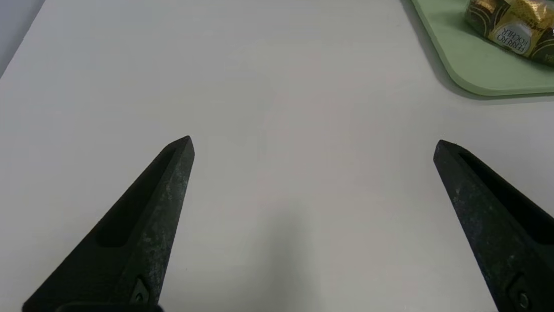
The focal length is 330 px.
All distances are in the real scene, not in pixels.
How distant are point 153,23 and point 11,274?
270mm

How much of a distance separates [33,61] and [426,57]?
0.394 metres

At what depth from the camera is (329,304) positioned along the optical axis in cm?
19.6

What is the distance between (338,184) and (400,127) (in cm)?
7.8

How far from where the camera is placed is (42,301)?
0.063 meters

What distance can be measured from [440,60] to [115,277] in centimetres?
33.5

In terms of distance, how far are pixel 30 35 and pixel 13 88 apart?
82 mm

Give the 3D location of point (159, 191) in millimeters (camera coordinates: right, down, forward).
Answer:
(-33, 10, 92)

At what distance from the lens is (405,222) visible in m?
0.222

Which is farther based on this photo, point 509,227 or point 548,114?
point 548,114

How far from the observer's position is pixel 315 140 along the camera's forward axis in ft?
0.865

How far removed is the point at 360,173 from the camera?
245mm

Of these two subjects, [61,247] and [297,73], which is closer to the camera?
[61,247]

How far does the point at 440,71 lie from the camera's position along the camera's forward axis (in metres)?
0.304

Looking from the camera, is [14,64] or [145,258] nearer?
[145,258]

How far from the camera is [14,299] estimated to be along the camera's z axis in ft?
0.678

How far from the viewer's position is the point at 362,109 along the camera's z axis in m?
0.281

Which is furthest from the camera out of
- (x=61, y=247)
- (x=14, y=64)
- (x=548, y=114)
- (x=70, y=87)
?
(x=14, y=64)

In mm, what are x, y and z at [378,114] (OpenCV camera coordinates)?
(87, -35, 276)

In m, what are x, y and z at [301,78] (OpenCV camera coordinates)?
(0.023, -0.072, 0.305)

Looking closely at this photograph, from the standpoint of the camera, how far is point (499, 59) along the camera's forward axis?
30.6 centimetres

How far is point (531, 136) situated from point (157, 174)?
29.1cm

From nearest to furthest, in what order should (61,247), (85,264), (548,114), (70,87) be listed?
(85,264) → (61,247) → (548,114) → (70,87)
